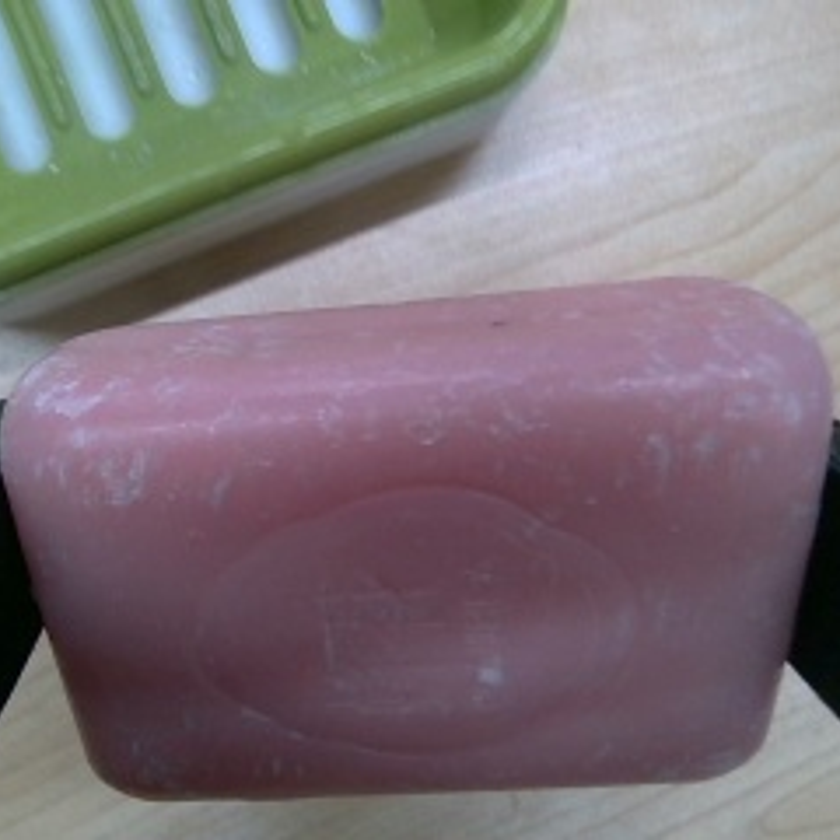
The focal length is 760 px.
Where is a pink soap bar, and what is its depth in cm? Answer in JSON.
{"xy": [418, 526], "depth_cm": 7.0}
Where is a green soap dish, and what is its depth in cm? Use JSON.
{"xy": [40, 141], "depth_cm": 15.1}
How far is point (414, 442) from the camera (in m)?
0.07
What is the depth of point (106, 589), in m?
0.07
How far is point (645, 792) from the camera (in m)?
0.16
